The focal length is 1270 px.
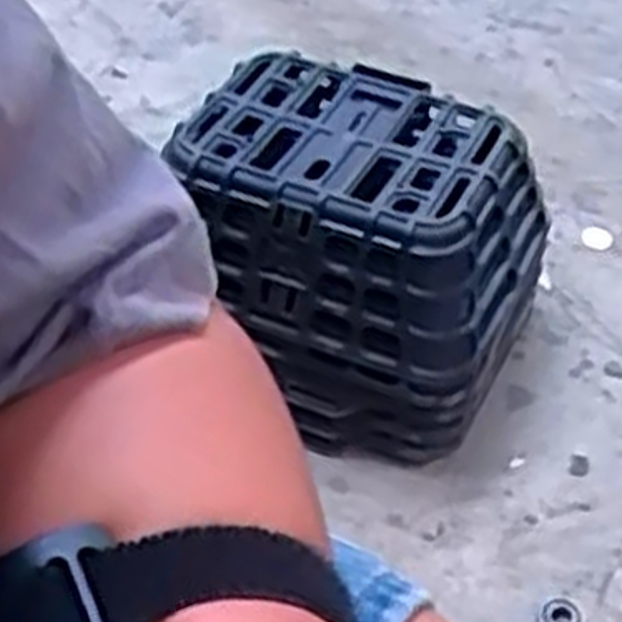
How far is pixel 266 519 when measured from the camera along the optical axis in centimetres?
29.5

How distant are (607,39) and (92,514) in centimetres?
131.7

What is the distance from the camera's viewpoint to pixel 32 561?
28.1cm

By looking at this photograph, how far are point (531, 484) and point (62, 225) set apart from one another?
2.581 ft

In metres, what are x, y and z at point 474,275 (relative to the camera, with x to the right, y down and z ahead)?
(0.125, -0.027, 0.969)

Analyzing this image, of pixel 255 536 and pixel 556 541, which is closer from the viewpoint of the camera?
pixel 255 536

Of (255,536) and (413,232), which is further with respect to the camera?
(413,232)

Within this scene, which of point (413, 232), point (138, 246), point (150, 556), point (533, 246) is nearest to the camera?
point (150, 556)

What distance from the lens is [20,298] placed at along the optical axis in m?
0.293

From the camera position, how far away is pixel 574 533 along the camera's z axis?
39.77 inches

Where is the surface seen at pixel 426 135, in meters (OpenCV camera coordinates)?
(0.095, -0.144, 1.032)

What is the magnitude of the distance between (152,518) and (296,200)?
68.6cm

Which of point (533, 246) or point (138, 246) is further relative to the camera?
point (533, 246)

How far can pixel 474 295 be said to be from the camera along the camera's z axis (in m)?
0.968

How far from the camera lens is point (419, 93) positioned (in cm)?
104.6

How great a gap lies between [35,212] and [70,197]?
0.041 ft

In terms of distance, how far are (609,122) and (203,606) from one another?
46.55 inches

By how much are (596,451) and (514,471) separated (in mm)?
79

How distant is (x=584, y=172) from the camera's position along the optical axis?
1313 millimetres

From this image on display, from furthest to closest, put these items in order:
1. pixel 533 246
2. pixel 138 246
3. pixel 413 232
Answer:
pixel 533 246 → pixel 413 232 → pixel 138 246

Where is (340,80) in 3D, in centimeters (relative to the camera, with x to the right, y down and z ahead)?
(2.5, -19.6, 107.5)

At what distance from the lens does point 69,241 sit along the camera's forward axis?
0.305 metres

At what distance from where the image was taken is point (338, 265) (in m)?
0.959
